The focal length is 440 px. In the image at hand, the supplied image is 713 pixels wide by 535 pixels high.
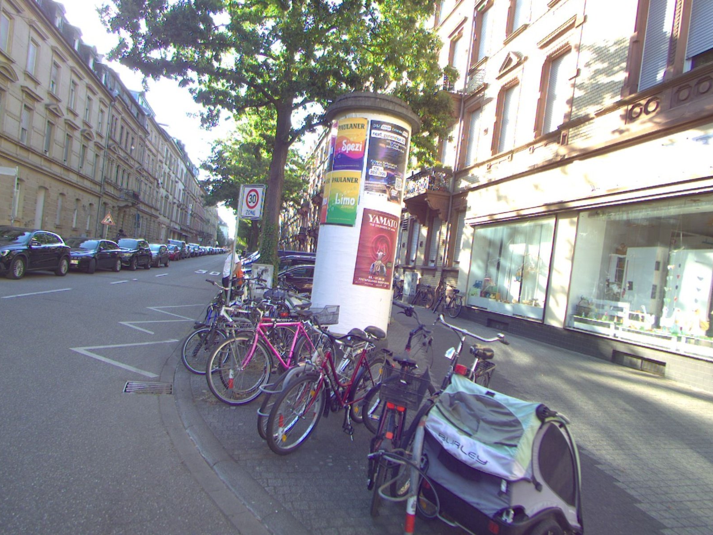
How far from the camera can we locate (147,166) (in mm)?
51974

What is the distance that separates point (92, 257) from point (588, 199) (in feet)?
58.0

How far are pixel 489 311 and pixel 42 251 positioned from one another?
46.5 feet

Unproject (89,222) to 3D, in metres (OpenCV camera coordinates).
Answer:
(-21.61, -3.47, 35.34)

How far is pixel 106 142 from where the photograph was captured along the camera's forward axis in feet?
120

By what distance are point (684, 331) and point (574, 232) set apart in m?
3.08

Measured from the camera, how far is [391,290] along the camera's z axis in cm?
761

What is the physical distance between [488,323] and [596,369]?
5.53 m

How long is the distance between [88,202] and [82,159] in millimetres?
3322

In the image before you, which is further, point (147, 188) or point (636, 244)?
point (147, 188)

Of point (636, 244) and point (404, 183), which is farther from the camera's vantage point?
point (636, 244)

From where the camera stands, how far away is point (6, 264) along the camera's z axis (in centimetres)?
1228

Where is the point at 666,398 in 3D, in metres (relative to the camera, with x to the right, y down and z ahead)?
(4.61, 1.87, 6.57)

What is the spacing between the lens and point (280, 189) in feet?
41.6

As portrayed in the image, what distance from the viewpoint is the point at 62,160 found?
28.6m

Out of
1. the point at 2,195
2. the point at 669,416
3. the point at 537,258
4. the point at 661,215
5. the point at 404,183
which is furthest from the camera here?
the point at 2,195

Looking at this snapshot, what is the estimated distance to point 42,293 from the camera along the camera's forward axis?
1061 centimetres

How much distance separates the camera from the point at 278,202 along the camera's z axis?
41.7 ft

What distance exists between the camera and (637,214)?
9.30 meters

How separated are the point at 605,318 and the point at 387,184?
6.02 m

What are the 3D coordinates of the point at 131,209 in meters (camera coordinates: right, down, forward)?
(-23.57, -5.83, 45.82)

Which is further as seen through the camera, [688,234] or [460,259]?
[460,259]

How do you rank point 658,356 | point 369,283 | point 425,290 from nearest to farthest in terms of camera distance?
point 369,283 → point 658,356 → point 425,290
